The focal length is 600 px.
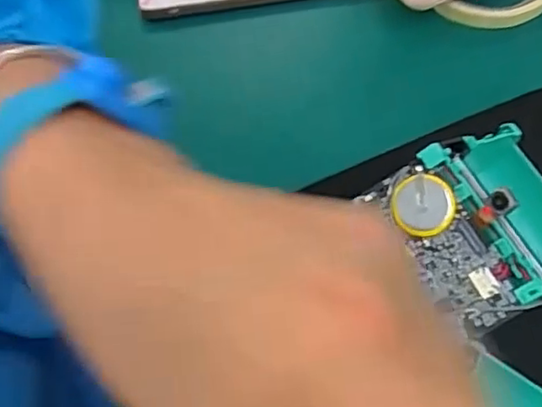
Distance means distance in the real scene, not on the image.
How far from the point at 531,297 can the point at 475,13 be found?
0.180 metres

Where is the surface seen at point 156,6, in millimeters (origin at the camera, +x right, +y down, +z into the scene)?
(-66, -115, 341)

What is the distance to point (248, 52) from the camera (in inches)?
14.21

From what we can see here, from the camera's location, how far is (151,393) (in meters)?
0.142

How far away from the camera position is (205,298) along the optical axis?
0.136 metres

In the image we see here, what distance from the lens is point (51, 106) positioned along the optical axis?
0.174 metres

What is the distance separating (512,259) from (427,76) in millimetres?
166

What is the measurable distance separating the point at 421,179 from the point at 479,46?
0.147 m

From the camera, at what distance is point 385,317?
0.409 ft

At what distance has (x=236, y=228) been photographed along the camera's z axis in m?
0.145

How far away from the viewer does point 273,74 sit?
0.372 m

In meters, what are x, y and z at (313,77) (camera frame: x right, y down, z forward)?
(0.027, -0.080, 0.372)

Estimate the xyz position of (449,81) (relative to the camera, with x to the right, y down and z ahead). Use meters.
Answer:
(0.109, -0.075, 0.359)

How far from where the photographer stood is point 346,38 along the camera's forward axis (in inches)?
13.89

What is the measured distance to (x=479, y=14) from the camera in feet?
1.084
